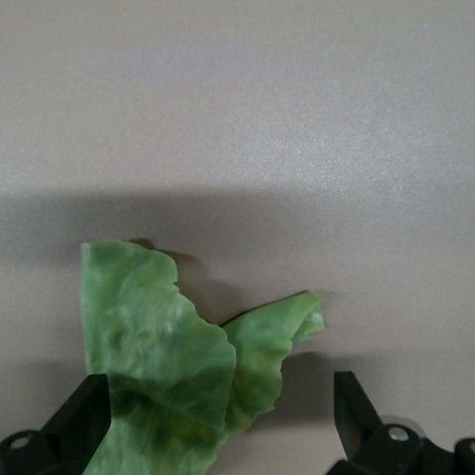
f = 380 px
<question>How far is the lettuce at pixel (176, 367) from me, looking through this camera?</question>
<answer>Looks like 5.7 inches.</answer>
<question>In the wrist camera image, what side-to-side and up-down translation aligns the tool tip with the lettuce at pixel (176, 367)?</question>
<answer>0.6 inches left and 0.5 inches up, roughly.</answer>
